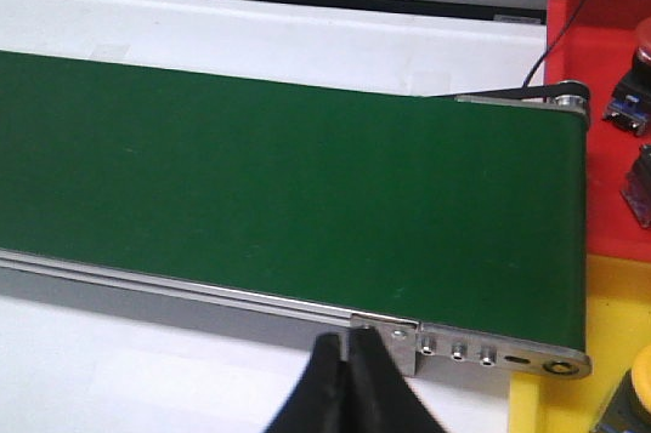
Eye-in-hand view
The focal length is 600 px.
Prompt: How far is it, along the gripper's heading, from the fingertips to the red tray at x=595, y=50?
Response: The red tray at x=595, y=50: 400 millimeters.

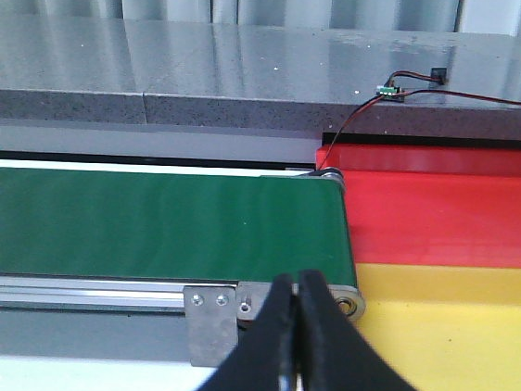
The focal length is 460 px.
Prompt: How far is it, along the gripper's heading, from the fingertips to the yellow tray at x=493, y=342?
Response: The yellow tray at x=493, y=342: 179 millimeters.

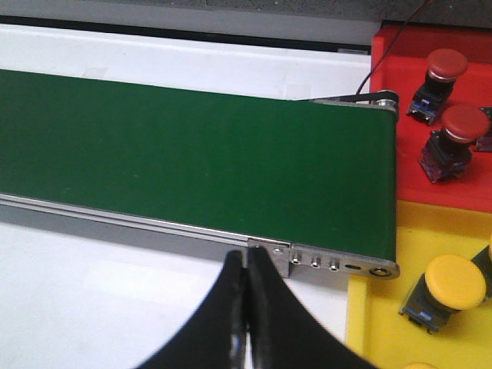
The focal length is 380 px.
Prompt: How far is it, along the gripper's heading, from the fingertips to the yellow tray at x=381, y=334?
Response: The yellow tray at x=381, y=334: 149 millimeters.

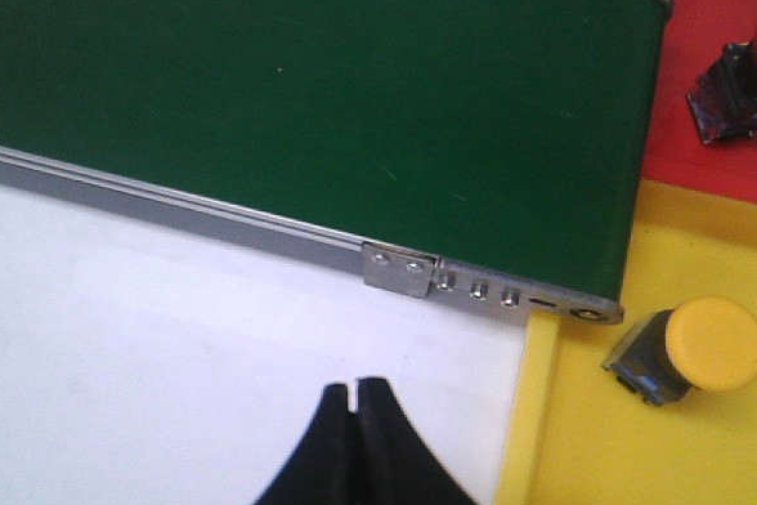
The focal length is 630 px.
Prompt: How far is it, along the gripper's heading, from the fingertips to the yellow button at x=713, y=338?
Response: The yellow button at x=713, y=338: 128 millimeters.

